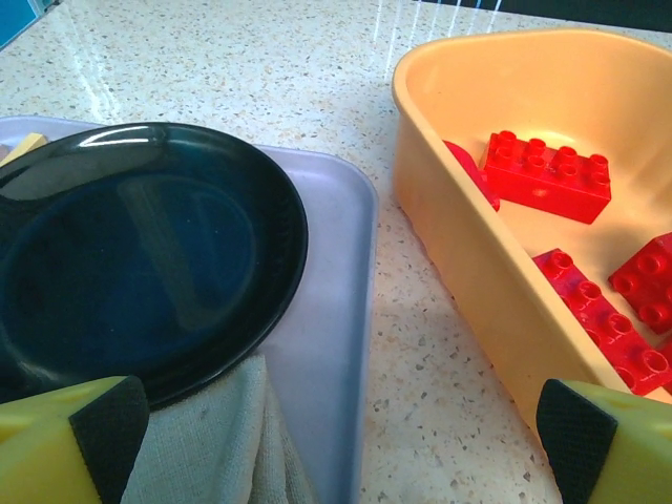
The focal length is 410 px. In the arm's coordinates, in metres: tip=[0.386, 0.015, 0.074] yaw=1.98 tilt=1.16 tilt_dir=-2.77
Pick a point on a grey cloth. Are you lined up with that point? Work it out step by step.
Grey cloth: at (221, 441)
Where the gripper would land, going straight down: (325, 459)
Gap right in the picture ≈ -0.032 m
Gap up in the picture ≈ 0.000 m
Picture right, in the arm's axes = (cos(yaw), sin(yaw)) = (cos(1.98), sin(1.98)) = (-0.398, 0.917)
Picture up, in the arm's axes = (-sin(yaw), cos(yaw)) = (-0.917, -0.398)
Move = gap right × picture right + gap up × picture up = -0.032 × (-0.398, 0.917) + 0.000 × (-0.917, -0.398) = (0.013, -0.029) m
Target = tip + move = (0.386, 0.015) + (0.013, -0.029) = (0.399, -0.014) m
Distance to move = √(0.013² + (-0.029)²) = 0.032 m
Lined up (within 0.02 m)? 0.032 ≥ 0.02, so no
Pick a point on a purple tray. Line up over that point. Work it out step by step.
Purple tray: at (326, 315)
Where the gripper would land, going straight down: (325, 459)
Gap right in the picture ≈ -0.002 m
Gap up in the picture ≈ 0.056 m
Picture right, in the arm's axes = (cos(yaw), sin(yaw)) = (cos(1.98), sin(1.98)) = (-0.398, 0.917)
Picture up, in the arm's axes = (-sin(yaw), cos(yaw)) = (-0.917, -0.398)
Move = gap right × picture right + gap up × picture up = -0.002 × (-0.398, 0.917) + 0.056 × (-0.917, -0.398) = (-0.051, -0.024) m
Target = tip + move = (0.386, 0.015) + (-0.051, -0.024) = (0.335, -0.009) m
Distance to move = √((-0.051)² + (-0.024)²) = 0.056 m
Lined up before the move (within 0.02 m)? 0.056 ≥ 0.02, so no
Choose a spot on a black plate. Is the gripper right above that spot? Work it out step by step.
Black plate: at (137, 252)
Where the gripper would land, going straight down: (325, 459)
Gap right in the picture ≈ -0.084 m
Gap up in the picture ≈ 0.076 m
Picture right, in the arm's axes = (cos(yaw), sin(yaw)) = (cos(1.98), sin(1.98)) = (-0.398, 0.917)
Picture up, in the arm's axes = (-sin(yaw), cos(yaw)) = (-0.917, -0.398)
Move = gap right × picture right + gap up × picture up = -0.084 × (-0.398, 0.917) + 0.076 × (-0.917, -0.398) = (-0.036, -0.107) m
Target = tip + move = (0.386, 0.015) + (-0.036, -0.107) = (0.350, -0.092) m
Distance to move = √((-0.036)² + (-0.107)²) = 0.113 m
Lined up (within 0.02 m)? 0.113 ≥ 0.02, so no
